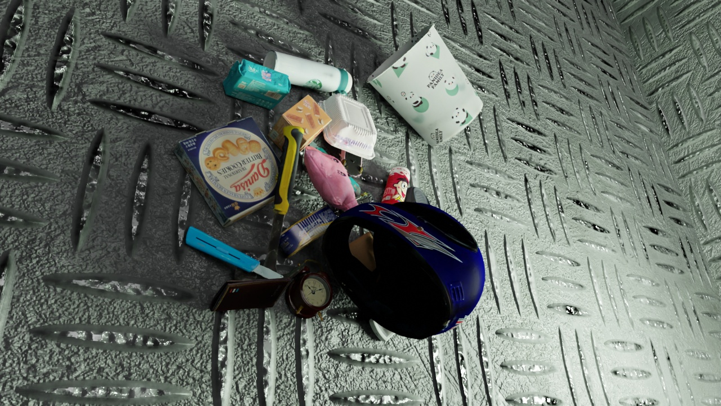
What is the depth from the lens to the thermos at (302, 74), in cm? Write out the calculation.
Opposite edges: (263, 62), (352, 85)
True span across the view ≈ 22.3 cm
Span in pixels = sqrt((352 - 263)^2 + (85 - 62)^2) = 92 px
Focal length ≈ 520 px
Distance = focal length * true span / span in pixels = 520 * 22.3 / 92 = 126.0 cm
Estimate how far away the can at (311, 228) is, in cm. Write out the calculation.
Opposite edges: (279, 249), (335, 211)
True span across the view ≈ 14.0 cm
Span in pixels = sqrt((335 - 279)^2 + (249 - 211)^2) = 68 px
Distance = focal length * true span / span in pixels = 520 * 14.0 / 68 = 107.1 cm
